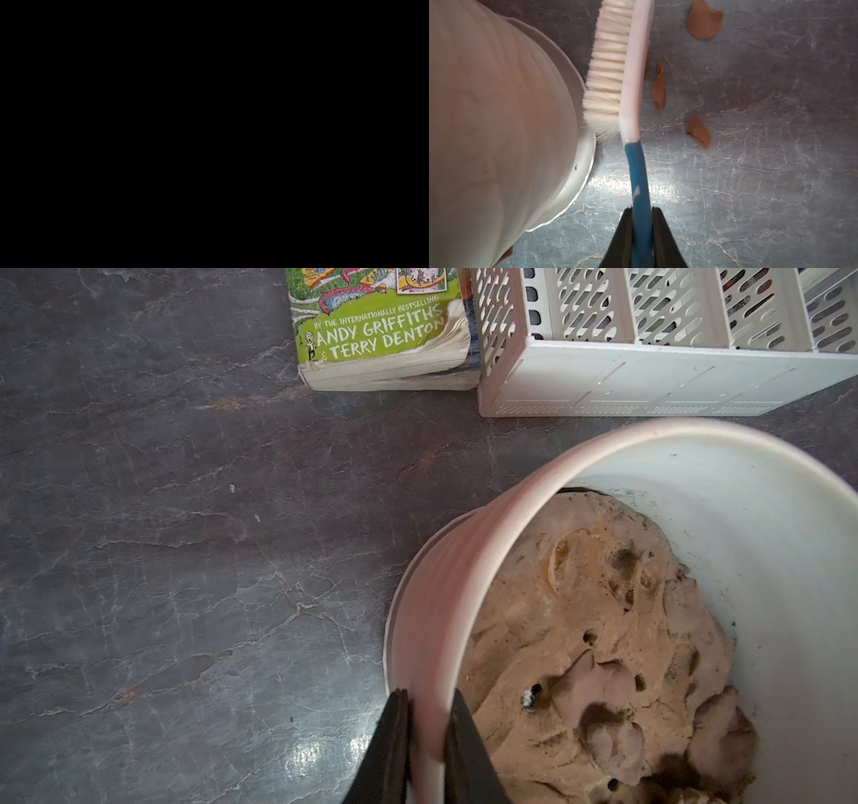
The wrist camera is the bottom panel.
- the white slotted file rack at pixel [650, 378] side relative to gripper (left/right): Right
- the green paperback at pixel [381, 336] depth along approach from fingertips: 8.0 inches
- the green paperback at pixel [381, 336] left/right of gripper: Left
